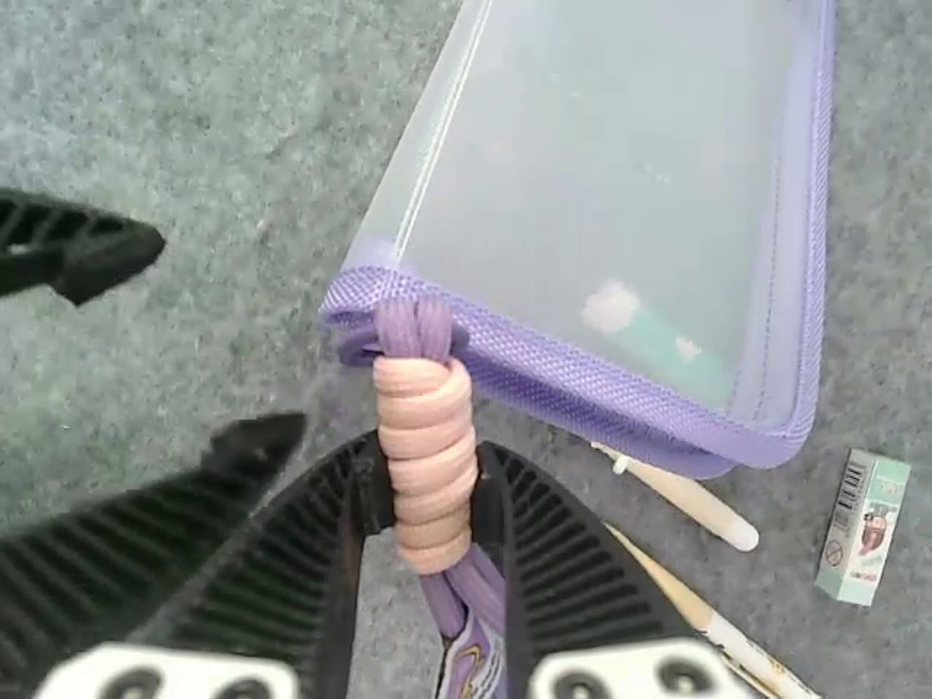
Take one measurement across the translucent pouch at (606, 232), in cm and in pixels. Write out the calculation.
Real size ~ 18.5 cm
Endpoints: (362, 221), (825, 242)
Size in pixels = sqrt((825 - 362)**2 + (242 - 221)**2) = 463 px
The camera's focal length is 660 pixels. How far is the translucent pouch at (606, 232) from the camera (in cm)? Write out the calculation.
Distance = focal length * real size / size in pixels = 660 * 18.5 / 463 = 26.4 cm
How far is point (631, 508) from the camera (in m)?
0.27
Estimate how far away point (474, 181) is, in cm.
25.5
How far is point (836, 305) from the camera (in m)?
0.27
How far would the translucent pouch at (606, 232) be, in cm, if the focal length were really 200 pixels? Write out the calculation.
Distance = focal length * real size / size in pixels = 200 * 18.5 / 463 = 8.0 cm
